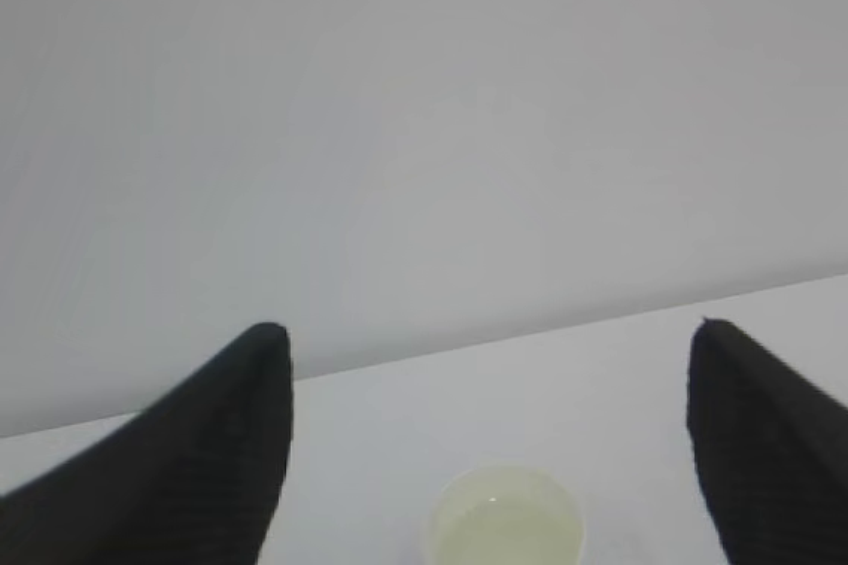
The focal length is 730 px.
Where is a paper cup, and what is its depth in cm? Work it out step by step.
Pixel: (505, 518)
Opposite edges: (432, 516), (580, 516)
Apparent size = 580 - 432 = 148 px
Physical size ≈ 6.5 cm
Distance = focal length * physical size / apparent size = 730 * 6.5 / 148 = 32.1 cm
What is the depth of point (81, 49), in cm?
42.1
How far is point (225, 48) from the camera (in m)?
0.439
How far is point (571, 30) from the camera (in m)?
0.483
